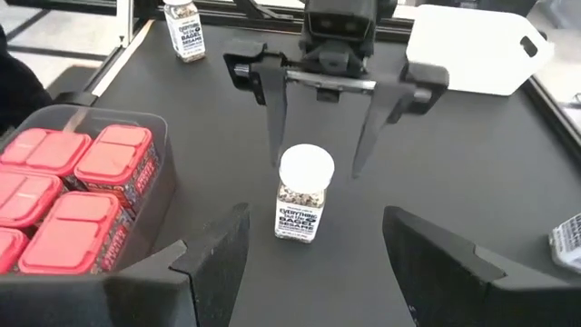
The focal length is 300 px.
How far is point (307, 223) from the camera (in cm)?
28.0
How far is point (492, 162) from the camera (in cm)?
41.0
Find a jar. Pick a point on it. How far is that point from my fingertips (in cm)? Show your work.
Where the fingertips would meet: pixel (320, 215), depth ≈ 10.9 cm
Jar: pixel (307, 163), depth ≈ 24.8 cm
Forward = object depth − fingertip depth = 24.8 − 10.9 = 13.9 cm
Right of the fingertips ≈ 0.2 cm
Down from the fingertips ≈ -1.9 cm
Total distance = √(forward² + right² + down²) = √(13.9² + 0.2² + (-1.9)²) = 14.0 cm
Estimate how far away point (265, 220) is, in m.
0.328
